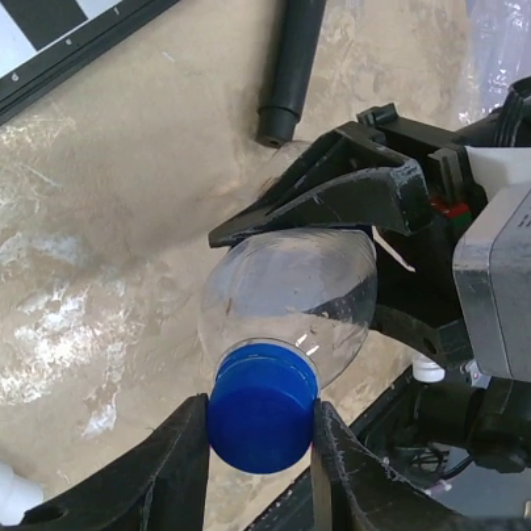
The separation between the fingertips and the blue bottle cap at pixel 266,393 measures 0.021 metres.
